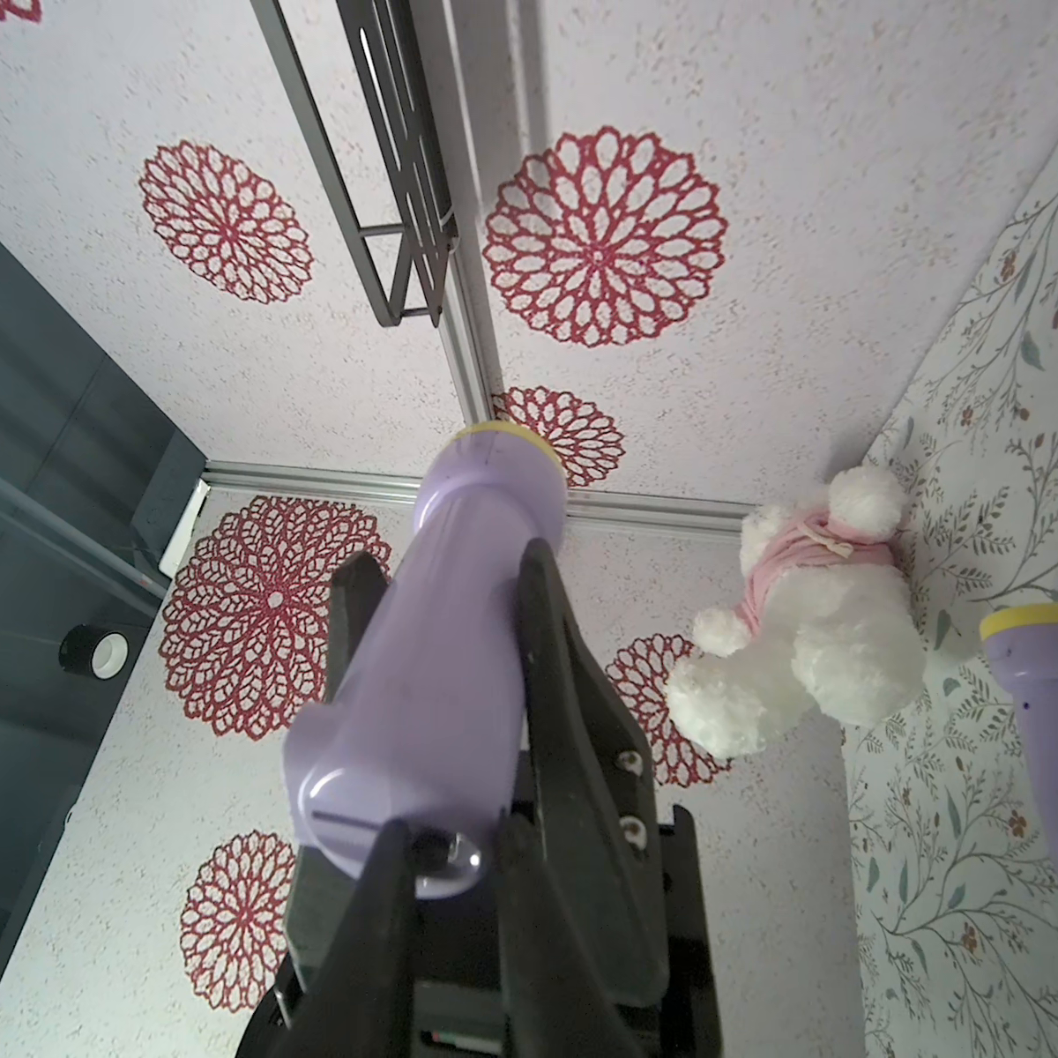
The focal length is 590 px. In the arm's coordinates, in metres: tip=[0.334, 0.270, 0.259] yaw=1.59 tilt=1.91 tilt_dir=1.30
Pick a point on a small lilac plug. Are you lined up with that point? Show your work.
Small lilac plug: at (455, 862)
Where the gripper would land if it went straight down: (461, 856)
Offset right in the image ~ -0.004 m
Offset up in the image ~ -0.002 m
Image right, in the arm's axes = (cos(yaw), sin(yaw)) = (cos(1.59), sin(1.59)) = (-0.019, 1.000)
Image up, in the arm's axes = (-sin(yaw), cos(yaw)) = (-1.000, -0.019)
Move = offset right * image right + offset up * image up = -0.004 * (-0.019, 1.000) + (-0.002) * (-1.000, -0.019) = (0.002, -0.004) m
New position = tip + move = (0.334, 0.270) + (0.002, -0.004) = (0.336, 0.266) m
Distance to move = sqrt(0.002**2 + (-0.004)**2) = 0.004 m
Lined up (within 0.02 m)? 0.004 < 0.02, so yes
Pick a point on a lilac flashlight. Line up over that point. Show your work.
Lilac flashlight: at (440, 642)
Where the gripper would land if it went straight down: (461, 856)
Offset right in the image ~ 0.017 m, ignoring height (the point only appears left of the landing spot because of the viewpoint)
Offset up in the image ~ -0.026 m, ignoring height (the point only appears above the landing spot because of the viewpoint)
Image right, in the arm's axes = (cos(yaw), sin(yaw)) = (cos(1.59), sin(1.59)) = (-0.019, 1.000)
Image up, in the arm's axes = (-sin(yaw), cos(yaw)) = (-1.000, -0.019)
Move = offset right * image right + offset up * image up = 0.017 * (-0.019, 1.000) + (-0.026) * (-1.000, -0.019) = (0.026, 0.017) m
New position = tip + move = (0.334, 0.270) + (0.026, 0.017) = (0.360, 0.287) m
Distance to move = sqrt(0.026**2 + 0.017**2) = 0.031 m
Already lined up (within 0.02 m)? 0.031 >= 0.02, so no
